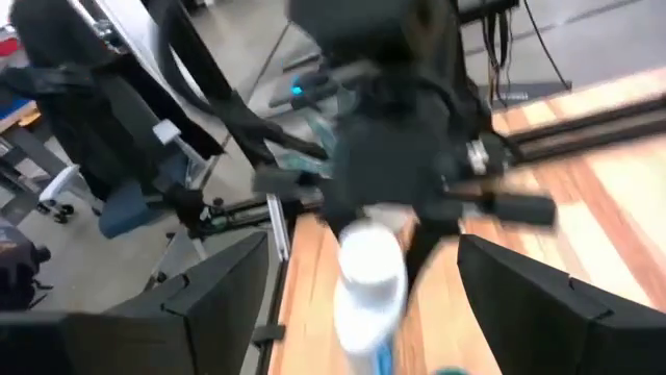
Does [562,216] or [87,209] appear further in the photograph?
[87,209]

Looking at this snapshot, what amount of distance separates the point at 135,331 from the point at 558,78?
8.647 feet

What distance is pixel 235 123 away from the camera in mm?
579

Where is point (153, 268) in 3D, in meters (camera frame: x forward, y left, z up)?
(2.265, 1.211, -0.531)

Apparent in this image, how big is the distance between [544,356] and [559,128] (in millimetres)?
662

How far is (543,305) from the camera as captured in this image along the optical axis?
6.8cm

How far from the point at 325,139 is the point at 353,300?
0.400 metres

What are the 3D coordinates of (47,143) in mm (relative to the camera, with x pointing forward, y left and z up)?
(2839, 2420, 388)

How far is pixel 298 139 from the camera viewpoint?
604 mm

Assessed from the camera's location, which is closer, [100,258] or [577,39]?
[577,39]

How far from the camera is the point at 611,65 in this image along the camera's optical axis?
79.76 inches

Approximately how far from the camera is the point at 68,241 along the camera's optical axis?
300.3cm

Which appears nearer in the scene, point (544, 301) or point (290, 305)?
point (544, 301)

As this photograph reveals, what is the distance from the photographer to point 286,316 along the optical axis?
558mm

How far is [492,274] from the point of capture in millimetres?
85

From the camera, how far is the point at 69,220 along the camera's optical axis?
10.788 ft

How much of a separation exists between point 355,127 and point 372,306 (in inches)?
3.26

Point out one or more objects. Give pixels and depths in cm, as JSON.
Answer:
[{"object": "white bottle", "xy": [370, 281], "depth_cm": 14.6}]
